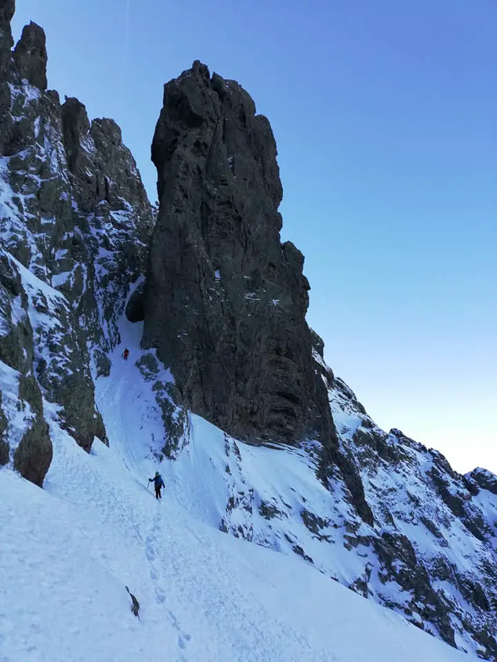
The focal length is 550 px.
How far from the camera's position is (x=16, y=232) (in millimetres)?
37375

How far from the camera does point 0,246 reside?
22.1 m

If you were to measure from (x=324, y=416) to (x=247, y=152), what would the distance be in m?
30.5

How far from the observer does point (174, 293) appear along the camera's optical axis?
46781 mm

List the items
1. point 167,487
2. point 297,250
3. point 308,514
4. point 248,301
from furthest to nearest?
1. point 297,250
2. point 248,301
3. point 308,514
4. point 167,487

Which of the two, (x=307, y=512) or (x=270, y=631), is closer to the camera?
(x=270, y=631)

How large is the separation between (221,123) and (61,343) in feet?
130

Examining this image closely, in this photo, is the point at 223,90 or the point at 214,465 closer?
the point at 214,465

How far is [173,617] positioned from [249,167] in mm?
52739

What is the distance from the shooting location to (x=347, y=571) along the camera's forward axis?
43.6 meters

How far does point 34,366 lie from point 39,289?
5170 mm

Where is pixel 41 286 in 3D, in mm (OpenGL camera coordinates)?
(-10944, 2357, -28953)

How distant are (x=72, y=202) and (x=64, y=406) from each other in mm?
35882

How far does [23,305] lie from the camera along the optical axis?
2417cm

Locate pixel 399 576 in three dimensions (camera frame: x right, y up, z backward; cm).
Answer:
(1371, -2237, -4972)

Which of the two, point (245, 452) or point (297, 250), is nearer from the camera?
point (245, 452)

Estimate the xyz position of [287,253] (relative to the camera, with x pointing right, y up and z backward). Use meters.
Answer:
(4.47, 8.91, -62.75)

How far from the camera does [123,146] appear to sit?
69.9 meters

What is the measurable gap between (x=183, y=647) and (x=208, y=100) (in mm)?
54245

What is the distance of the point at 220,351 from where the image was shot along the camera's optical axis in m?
47.2

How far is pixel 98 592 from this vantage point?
1167cm

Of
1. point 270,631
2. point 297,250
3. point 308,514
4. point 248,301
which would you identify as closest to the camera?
point 270,631

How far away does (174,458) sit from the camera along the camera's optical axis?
35750 mm
